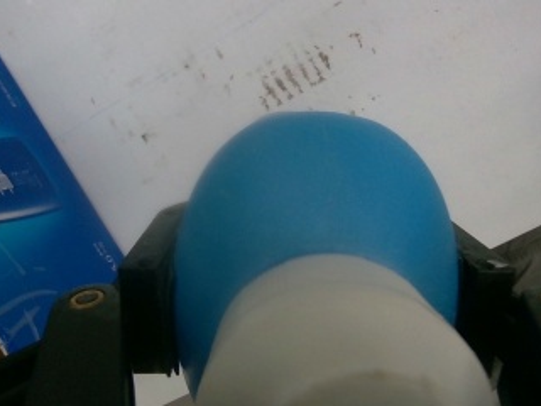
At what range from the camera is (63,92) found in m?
0.33

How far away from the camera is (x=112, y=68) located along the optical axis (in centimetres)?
33.0

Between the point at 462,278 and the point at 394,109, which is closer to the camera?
the point at 462,278

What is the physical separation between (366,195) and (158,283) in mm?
46

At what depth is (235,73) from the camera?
1.092 ft

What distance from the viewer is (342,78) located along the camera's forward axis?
336mm

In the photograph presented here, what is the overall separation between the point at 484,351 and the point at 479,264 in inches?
0.75

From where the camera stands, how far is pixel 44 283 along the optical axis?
24.8 cm

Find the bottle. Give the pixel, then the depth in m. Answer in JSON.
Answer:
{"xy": [315, 210], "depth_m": 0.074}

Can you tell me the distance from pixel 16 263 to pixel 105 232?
0.12 meters

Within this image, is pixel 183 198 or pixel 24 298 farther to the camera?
pixel 183 198

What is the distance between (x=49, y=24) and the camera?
0.32 metres

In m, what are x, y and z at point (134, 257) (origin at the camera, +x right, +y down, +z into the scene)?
(-0.029, 0.012, 0.078)

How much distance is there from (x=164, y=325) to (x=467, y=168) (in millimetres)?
354

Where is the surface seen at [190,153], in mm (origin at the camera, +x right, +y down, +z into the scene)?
(-76, -47, 346)

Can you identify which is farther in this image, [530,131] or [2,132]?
[530,131]

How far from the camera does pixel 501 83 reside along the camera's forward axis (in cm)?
34.1

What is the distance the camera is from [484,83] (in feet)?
1.12
